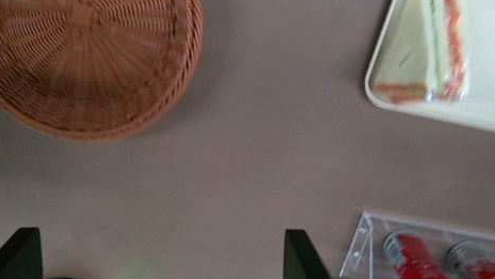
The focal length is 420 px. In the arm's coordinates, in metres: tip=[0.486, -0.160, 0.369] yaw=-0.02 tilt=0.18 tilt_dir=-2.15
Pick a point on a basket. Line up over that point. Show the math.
Basket: at (74, 1)
Spot straight below the gripper: (214, 48)
Offset right in the picture ≈ -0.166 m
Offset up in the picture ≈ 0.059 m
Picture right, in the arm's axes = (cos(yaw), sin(yaw)) = (cos(-0.02), sin(-0.02)) = (1.000, -0.020)
Picture up, in the arm's axes = (-sin(yaw), cos(yaw)) = (0.020, 1.000)
Move = offset right * picture right + offset up * picture up = -0.166 * (1.000, -0.020) + 0.059 * (0.020, 1.000) = (-0.165, 0.062) m
New position = tip + move = (0.486, -0.160) + (-0.165, 0.062) = (0.321, -0.098) m
Distance to move = sqrt((-0.165)^2 + 0.062^2) = 0.176 m
Lined up before the move (within 0.02 m)? 0.176 >= 0.02, so no
